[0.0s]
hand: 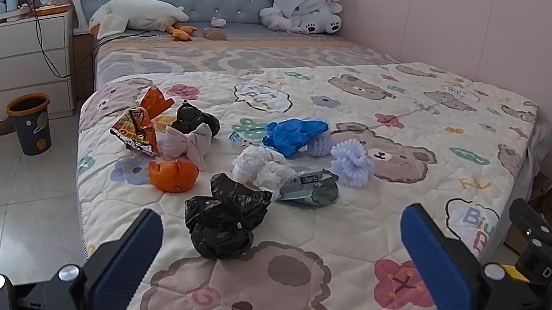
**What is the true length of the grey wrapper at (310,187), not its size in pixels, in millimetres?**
The longest visible dimension of the grey wrapper at (310,187) is 79mm.

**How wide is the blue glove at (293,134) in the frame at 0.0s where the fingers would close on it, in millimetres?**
Measured across, the blue glove at (293,134) in the frame at 0.0s comes to 97mm.

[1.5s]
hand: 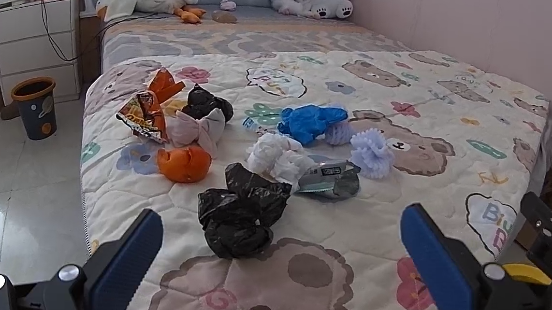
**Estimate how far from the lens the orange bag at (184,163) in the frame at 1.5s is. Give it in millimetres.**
The distance between the lens and the orange bag at (184,163) in the frame at 1.5s is 334mm.

